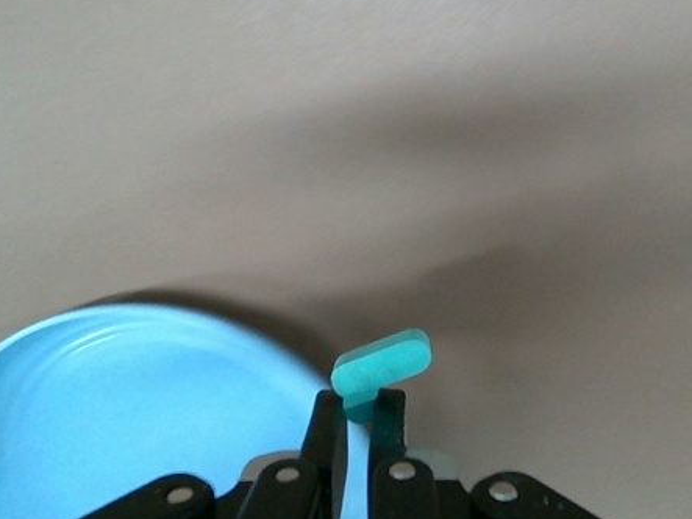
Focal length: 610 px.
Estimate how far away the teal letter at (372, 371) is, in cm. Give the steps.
Actual size ≈ 2.6 cm
Opposite edges: (342, 398), (421, 330)
Apparent size = √((421 − 342)² + (398 − 330)²) = 104 px
Depth = focal length × actual size ÷ apparent size = 610 × 2.6 ÷ 104 = 15.2 cm
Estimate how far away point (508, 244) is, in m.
0.242
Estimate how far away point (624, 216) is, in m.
0.236
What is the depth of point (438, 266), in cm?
24.7
